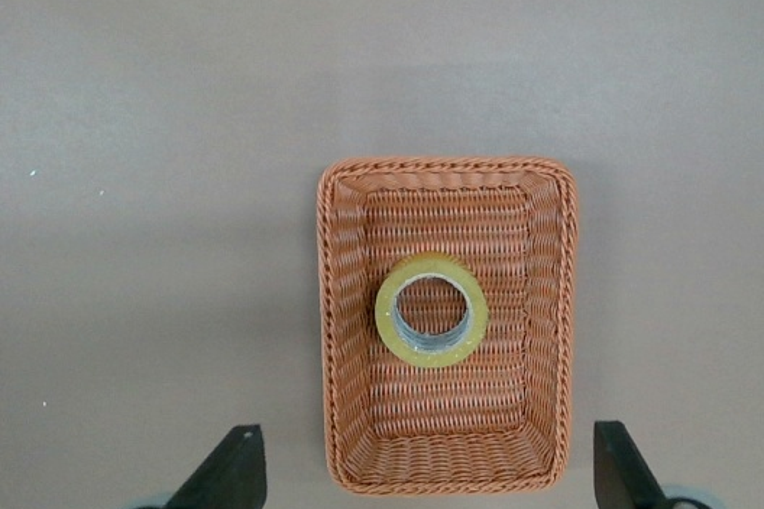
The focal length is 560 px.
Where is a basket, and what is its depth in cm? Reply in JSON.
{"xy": [473, 425], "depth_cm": 61.1}
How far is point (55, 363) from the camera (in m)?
0.591
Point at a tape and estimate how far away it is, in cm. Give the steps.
Location: (413, 346)
Edges: (390, 271), (471, 352)
Apparent size = √((471 - 390)² + (352 - 271)²) = 115 px
True size ≈ 11.3 cm
Depth = focal length · true size / apparent size = 560 · 11.3 / 115 = 55.0 cm
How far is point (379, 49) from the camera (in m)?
0.558
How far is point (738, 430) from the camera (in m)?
0.623
